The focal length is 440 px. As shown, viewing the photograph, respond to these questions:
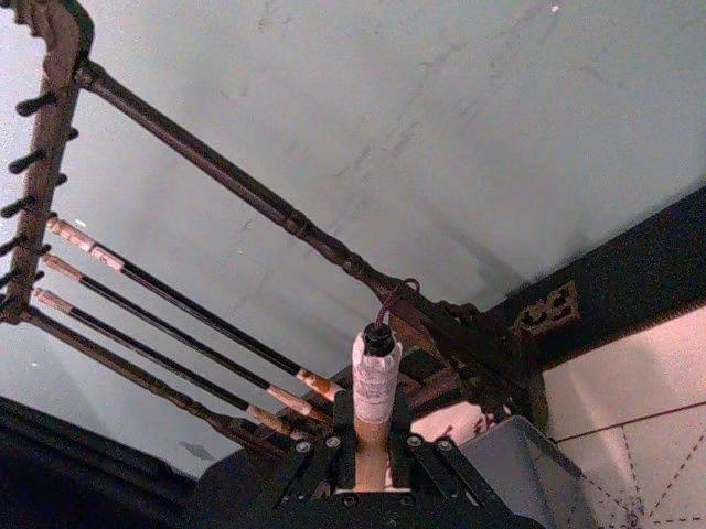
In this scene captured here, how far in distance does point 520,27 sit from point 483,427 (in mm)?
267

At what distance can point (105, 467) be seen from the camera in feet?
2.872

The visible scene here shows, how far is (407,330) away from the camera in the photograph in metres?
0.265

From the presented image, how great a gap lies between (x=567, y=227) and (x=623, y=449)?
165 mm

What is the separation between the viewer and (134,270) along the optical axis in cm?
27.5

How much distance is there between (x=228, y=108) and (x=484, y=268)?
24.6cm

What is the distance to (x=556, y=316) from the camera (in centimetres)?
32.0

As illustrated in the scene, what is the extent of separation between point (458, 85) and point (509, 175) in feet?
0.252

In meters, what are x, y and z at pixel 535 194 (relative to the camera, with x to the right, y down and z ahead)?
(0.137, -0.052, 0.320)

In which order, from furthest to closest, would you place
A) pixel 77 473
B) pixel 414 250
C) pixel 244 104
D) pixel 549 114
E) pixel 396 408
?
1. pixel 77 473
2. pixel 414 250
3. pixel 244 104
4. pixel 549 114
5. pixel 396 408

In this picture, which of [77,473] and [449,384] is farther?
[77,473]

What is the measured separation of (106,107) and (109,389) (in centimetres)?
55.2

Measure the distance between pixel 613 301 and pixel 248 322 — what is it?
372mm

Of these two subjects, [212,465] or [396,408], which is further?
[212,465]

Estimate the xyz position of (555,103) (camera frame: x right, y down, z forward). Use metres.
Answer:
(0.130, -0.103, 0.274)

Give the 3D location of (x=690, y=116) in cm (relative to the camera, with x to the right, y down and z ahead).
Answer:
(20.6, -9.1, 26.2)

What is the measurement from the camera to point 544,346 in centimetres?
31.6

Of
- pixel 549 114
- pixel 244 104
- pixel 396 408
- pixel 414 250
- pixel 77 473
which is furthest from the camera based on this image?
pixel 77 473

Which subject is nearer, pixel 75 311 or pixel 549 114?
pixel 549 114

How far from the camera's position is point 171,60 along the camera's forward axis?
0.308 m

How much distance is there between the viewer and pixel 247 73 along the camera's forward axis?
30.3 centimetres

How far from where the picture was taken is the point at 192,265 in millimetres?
461

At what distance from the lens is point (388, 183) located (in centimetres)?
34.1
